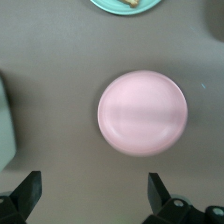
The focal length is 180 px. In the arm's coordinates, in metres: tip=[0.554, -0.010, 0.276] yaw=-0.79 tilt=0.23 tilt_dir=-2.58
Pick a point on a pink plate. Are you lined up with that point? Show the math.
Pink plate: pixel (142, 113)
Where the gripper would land: (107, 104)
Gap right in the image ≈ 0.083 m
Gap up in the image ≈ -0.023 m
Image right, in the arm's axes = (cos(yaw), sin(yaw)) = (cos(-0.79), sin(-0.79)) = (0.704, -0.710)
Image up, in the arm's axes = (-sin(yaw), cos(yaw)) = (0.710, 0.704)
Move = gap right × image right + gap up × image up = 0.083 × (0.704, -0.710) + (-0.023) × (0.710, 0.704) = (0.042, -0.075) m
Goal = tip + move = (0.554, -0.010) + (0.042, -0.075) = (0.596, -0.085) m
Distance to move = √(0.042² + (-0.075)²) = 0.086 m
Lined up (within 0.02 m)? 0.086 ≥ 0.02, so no
